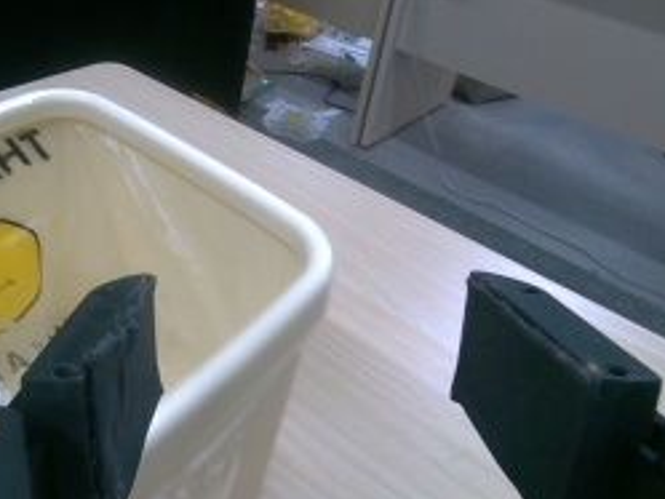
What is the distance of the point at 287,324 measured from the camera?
0.546ft

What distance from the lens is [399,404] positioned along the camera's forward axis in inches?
13.17

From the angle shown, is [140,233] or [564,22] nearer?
[140,233]

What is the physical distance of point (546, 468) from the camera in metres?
0.079

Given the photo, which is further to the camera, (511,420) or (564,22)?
(564,22)

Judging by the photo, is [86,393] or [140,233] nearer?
[86,393]

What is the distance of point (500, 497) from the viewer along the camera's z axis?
0.303 m

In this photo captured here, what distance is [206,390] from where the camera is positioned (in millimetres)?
142

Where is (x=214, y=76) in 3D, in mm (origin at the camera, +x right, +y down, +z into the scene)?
(-299, -438, 1453)

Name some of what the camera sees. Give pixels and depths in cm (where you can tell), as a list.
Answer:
- cream bin (279, 254): 20.7 cm
- clear bag (132, 204)

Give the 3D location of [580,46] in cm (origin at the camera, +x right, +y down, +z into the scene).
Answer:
(54.9, -45.4, 140.0)

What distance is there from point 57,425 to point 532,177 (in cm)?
190.0

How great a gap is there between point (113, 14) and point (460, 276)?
3.649 feet

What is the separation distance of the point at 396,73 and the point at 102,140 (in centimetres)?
156.4

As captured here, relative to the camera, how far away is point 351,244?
43.9 cm

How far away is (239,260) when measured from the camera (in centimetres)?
22.5

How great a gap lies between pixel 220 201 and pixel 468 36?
145.1 centimetres

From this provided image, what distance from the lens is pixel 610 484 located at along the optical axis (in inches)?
2.96
